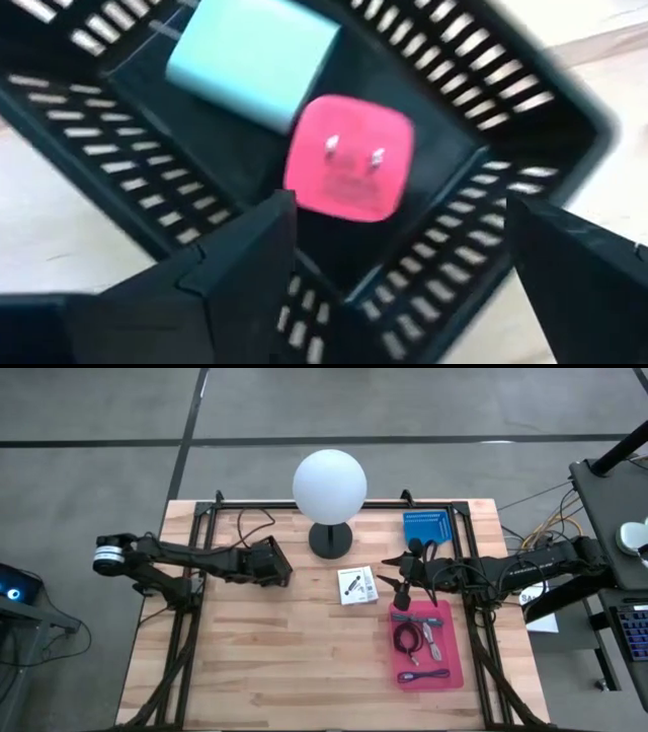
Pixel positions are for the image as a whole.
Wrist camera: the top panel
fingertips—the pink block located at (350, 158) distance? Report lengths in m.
About 0.028 m from the pink block located at (350, 158).

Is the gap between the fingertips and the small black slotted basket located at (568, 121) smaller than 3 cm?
nope

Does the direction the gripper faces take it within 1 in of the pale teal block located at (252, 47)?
nope

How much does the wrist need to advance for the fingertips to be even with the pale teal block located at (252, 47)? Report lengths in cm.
That'd be 4.8 cm.

